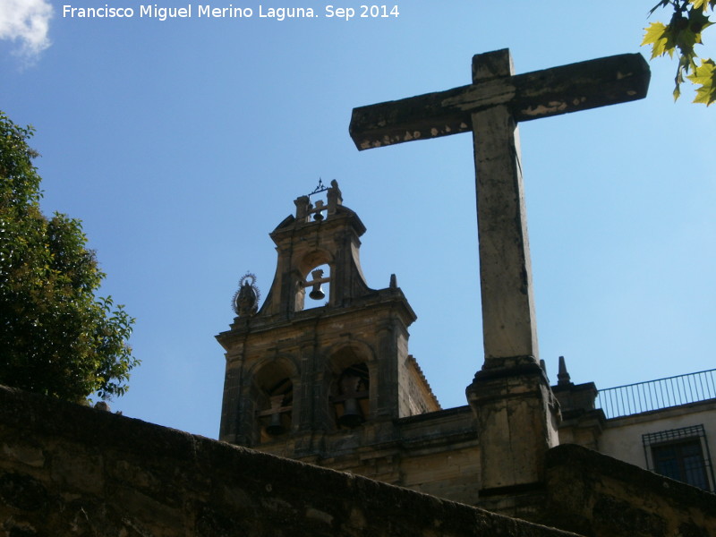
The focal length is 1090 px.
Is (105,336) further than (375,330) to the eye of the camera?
No

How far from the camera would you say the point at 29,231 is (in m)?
12.0

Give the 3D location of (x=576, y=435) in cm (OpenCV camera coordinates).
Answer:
(422, 322, 2111)

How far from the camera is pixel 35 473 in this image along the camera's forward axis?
3.99 m

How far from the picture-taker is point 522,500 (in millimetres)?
6109

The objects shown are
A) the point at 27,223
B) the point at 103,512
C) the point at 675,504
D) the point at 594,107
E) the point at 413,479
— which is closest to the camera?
the point at 103,512

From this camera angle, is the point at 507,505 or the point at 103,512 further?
the point at 507,505

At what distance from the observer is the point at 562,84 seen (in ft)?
26.7

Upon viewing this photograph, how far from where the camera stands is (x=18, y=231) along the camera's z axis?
11695 mm

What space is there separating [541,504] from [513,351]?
1201mm

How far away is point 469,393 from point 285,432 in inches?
666

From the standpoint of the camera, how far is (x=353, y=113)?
28.3ft

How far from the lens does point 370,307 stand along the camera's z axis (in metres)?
23.5

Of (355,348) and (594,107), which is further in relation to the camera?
(355,348)

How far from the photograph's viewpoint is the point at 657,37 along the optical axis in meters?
5.71

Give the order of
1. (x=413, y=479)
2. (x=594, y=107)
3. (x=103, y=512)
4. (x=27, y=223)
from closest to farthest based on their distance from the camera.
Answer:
(x=103, y=512) → (x=594, y=107) → (x=27, y=223) → (x=413, y=479)

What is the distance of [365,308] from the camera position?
23.5 m

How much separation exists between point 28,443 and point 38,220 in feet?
29.7

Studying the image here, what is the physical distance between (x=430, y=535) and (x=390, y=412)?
57.2 ft

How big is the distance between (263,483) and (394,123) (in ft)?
14.9

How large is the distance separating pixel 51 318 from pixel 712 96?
8093mm

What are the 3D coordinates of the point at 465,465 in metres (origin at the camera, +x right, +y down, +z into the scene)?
(2.09, 3.82, 21.16)

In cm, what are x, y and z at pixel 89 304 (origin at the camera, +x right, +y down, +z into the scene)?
(-302, 41, 1230)
